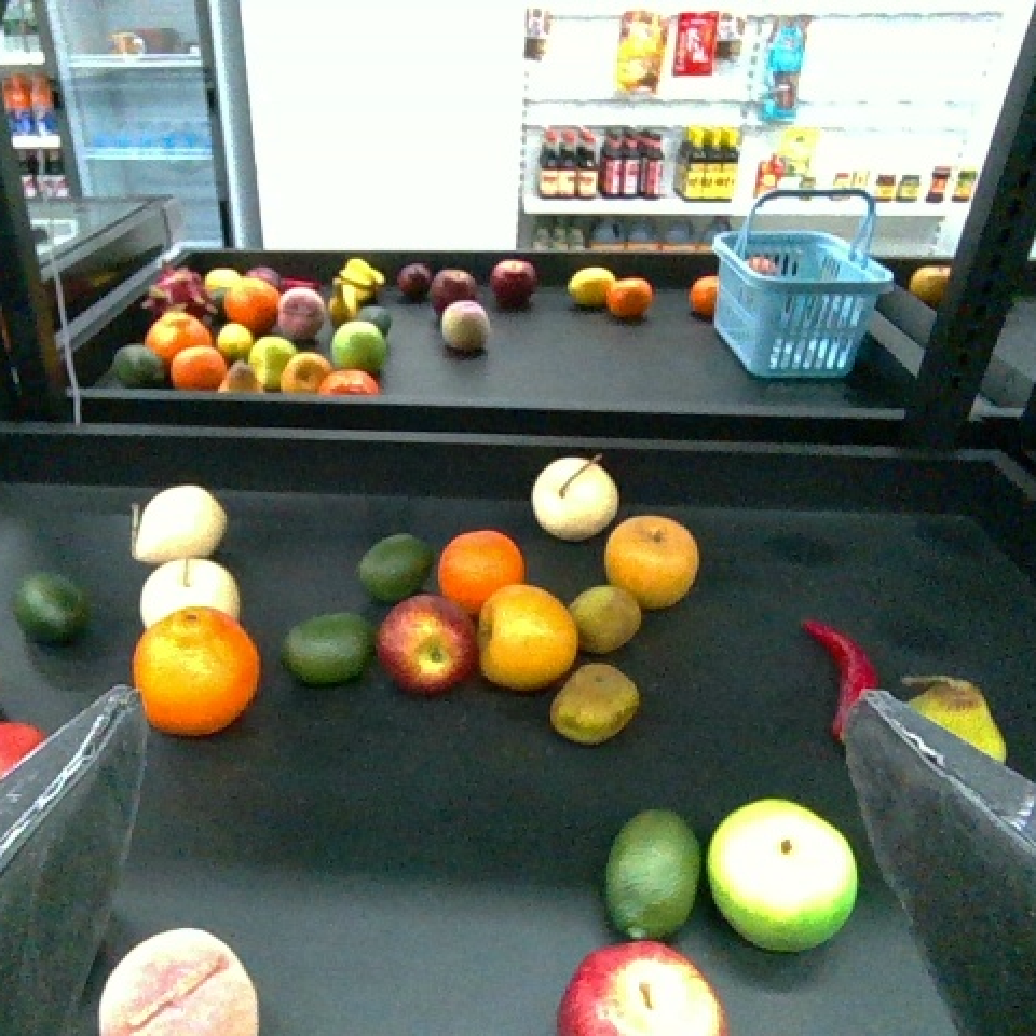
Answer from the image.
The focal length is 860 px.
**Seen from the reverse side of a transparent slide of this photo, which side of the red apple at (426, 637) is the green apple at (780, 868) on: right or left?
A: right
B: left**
B

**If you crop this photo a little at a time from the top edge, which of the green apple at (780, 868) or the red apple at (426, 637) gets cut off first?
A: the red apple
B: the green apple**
A

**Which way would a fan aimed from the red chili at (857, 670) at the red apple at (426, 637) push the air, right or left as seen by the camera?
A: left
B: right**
A

